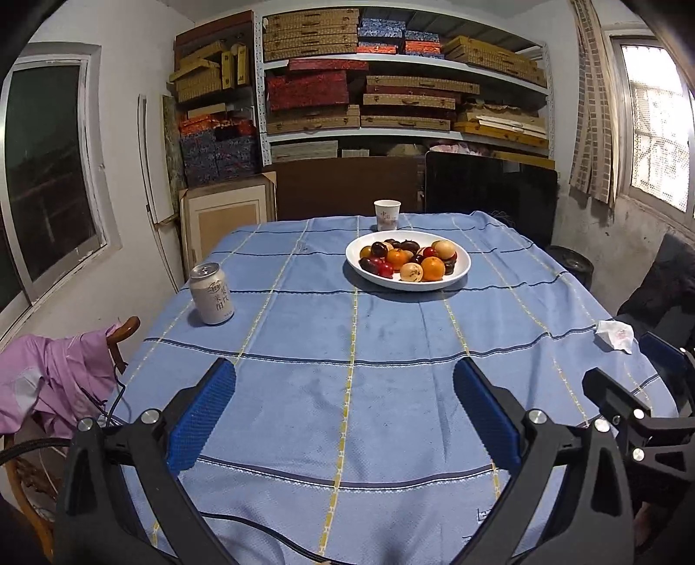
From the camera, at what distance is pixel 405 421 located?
0.252 meters

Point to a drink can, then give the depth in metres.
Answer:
(212, 294), 0.382 metres

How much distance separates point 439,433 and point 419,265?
331 mm

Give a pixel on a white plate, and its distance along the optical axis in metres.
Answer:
(464, 264), 0.499 metres

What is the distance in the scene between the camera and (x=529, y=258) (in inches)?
21.60

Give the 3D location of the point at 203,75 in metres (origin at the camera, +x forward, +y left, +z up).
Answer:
(1.109, 0.875, 1.321)

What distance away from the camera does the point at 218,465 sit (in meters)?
0.203

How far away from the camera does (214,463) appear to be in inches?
8.03

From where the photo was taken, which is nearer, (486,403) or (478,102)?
(486,403)

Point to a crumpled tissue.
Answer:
(616, 336)

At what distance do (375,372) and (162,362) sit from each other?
1.017ft

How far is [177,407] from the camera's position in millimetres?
72

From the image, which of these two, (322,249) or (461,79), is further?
(461,79)

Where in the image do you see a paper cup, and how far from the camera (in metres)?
(385, 214), 0.686 metres

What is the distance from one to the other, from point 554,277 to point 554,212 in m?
1.438

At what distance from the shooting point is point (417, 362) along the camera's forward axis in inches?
12.85

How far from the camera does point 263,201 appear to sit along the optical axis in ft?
4.680

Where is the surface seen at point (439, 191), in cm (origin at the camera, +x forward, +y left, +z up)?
(138.0, -54.4, 54.1)

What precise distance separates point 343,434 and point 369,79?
166.3cm

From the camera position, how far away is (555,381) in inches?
10.02
